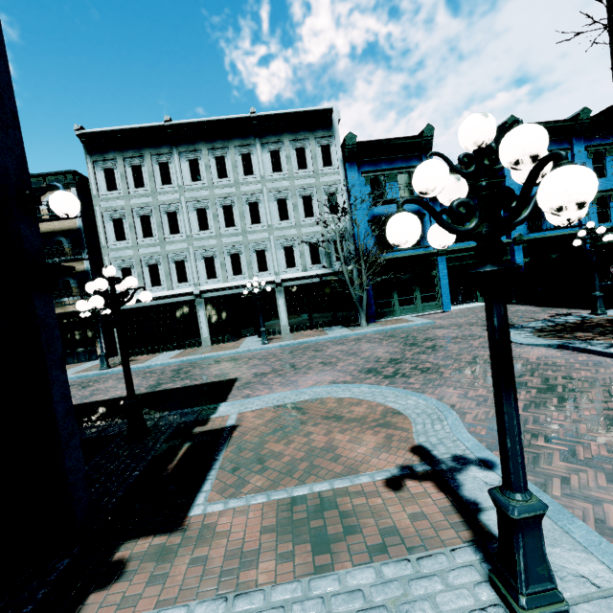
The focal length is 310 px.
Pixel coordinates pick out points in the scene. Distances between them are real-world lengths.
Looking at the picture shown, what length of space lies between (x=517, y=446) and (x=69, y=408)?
4.91 meters

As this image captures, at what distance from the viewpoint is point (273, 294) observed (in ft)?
63.9

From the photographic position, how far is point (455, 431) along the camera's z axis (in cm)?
500

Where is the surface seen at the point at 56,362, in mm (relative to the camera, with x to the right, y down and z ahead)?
(-3133, 701, 3834)

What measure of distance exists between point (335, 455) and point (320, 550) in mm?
1726

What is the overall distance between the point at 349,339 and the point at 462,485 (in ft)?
38.1

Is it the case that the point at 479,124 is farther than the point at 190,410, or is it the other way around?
the point at 190,410

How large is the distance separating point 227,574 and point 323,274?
1710 centimetres

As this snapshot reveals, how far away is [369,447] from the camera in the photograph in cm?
493

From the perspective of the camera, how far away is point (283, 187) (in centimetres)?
1911

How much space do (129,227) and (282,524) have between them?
19574 millimetres

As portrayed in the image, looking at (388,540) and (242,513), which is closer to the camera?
(388,540)

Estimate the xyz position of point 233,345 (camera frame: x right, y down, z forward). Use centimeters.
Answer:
(-435, 230, 1819)

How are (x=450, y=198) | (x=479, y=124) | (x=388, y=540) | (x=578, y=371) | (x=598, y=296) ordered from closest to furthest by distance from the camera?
(x=479, y=124) → (x=450, y=198) → (x=388, y=540) → (x=578, y=371) → (x=598, y=296)

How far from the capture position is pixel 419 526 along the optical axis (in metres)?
3.27

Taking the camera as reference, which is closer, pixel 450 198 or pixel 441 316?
pixel 450 198

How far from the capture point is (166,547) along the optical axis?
3484mm

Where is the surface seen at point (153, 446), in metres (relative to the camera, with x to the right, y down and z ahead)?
(-3.01, 2.77, 6.04)

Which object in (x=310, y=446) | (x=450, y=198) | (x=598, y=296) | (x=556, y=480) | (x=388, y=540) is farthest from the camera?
(x=598, y=296)

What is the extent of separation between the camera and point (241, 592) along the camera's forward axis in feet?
9.16

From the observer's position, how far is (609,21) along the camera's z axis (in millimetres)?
11773

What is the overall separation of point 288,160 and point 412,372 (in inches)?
613

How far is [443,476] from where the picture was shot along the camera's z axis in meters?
3.97
